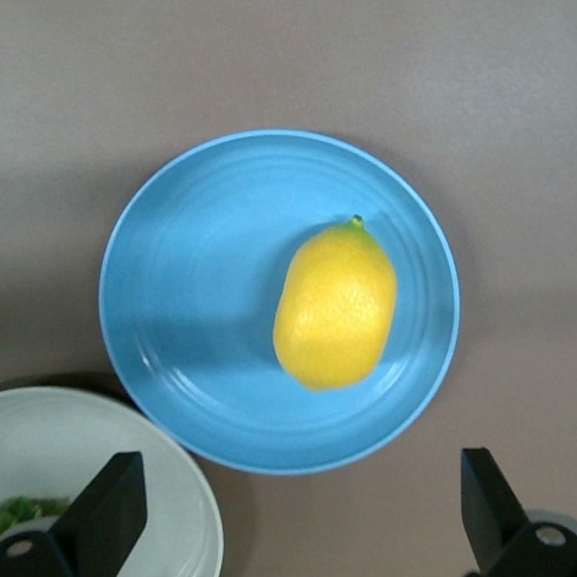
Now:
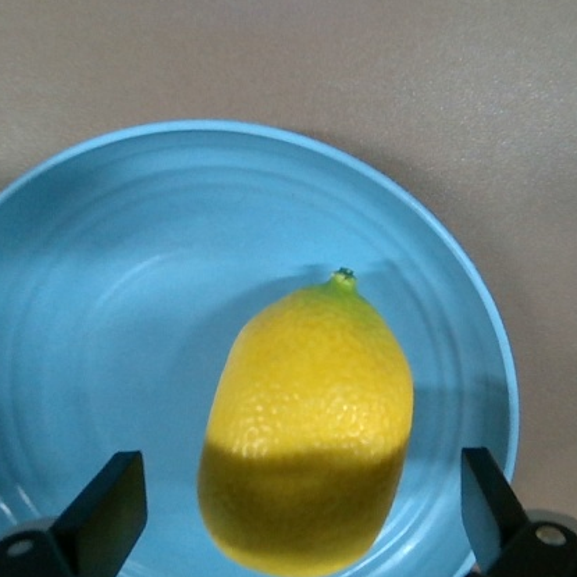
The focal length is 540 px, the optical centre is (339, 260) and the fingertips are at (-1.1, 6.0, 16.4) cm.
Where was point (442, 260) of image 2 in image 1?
[415, 213]
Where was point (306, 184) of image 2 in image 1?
[332, 165]
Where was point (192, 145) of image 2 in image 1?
[262, 143]
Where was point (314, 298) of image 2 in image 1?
[340, 230]
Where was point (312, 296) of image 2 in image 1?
[339, 230]
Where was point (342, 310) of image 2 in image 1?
[356, 237]
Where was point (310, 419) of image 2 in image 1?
[340, 293]
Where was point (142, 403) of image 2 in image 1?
[231, 301]
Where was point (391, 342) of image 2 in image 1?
[384, 255]
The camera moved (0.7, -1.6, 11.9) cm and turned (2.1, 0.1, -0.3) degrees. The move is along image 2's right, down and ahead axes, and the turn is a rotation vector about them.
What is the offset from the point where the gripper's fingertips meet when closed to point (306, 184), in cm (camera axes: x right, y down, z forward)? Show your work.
In image 1: (332, 165)
Lens distortion: small
Corrected for the turn = (332, 165) rotated by (-2.1, -0.1, 0.3) degrees = (332, 185)
Shift in x = 332 − 306 = 26 px
Pixels from centre = 332 − 339 = -7 px
Depth = (focal length × move right − pixels from centre × move ahead) / shift = (540 × 0.7 − (-7) × 11.9) / 26 = (378 − (-83.3)) / 26 = 461.3 / 26 = 17.7 cm
Right of the camera = (x − centre x) × depth / focal length = (306 − 339) × 17.7 / 540 = -1.1 cm
Down from the camera = (y − centre y) × depth / focal length = (184 − 260) × 17.7 / 540 = -2.5 cm
From the fingertips = (right, down, depth) − fingertips = (-1.1, -2.5, 17.7) − (-1.1, 6.0, 16.4) = (0.0, -8.5, 1.3) cm
Would the fingertips close on that exact spot? no
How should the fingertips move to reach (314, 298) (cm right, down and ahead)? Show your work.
In image 1: (340, 230)
Lens distortion: small
Corrected for the turn = (340, 230) rotated by (-2.1, -0.1, 0.3) degrees = (339, 250)
Shift in y = 250 − 298 = -48 px
Pixels from centre = 250 − 260 = -10 px
Depth = (focal length × move down − pixels from centre × move ahead) / shift = (540 × (-1.6) − (-10) × 11.9) / (-48) = (-864 − (-119)) / (-48) = -745 / (-48) = 15.5 cm
Right of the camera = (x − centre x) × depth / focal length = (314 − 339) × 15.5 / 540 = -0.7 cm
Down from the camera = (y − centre y) × depth / focal length = (298 − 260) × 15.5 / 540 = 1.1 cm
From the fingertips = (right, down, depth) − fingertips = (-0.7, 1.1, 15.5) − (-1.1, 6.0, 16.4) = (0.4, -4.9, -0.9) cm
Would the fingertips close on that exact spot? no
